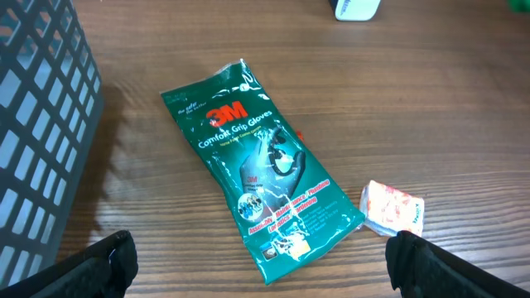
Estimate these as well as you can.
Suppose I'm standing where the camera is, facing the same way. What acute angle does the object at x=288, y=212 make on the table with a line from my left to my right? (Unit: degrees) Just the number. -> 58
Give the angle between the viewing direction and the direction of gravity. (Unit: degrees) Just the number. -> 30
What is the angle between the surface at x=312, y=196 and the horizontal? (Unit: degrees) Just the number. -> 5
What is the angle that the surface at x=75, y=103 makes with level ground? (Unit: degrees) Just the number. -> 84
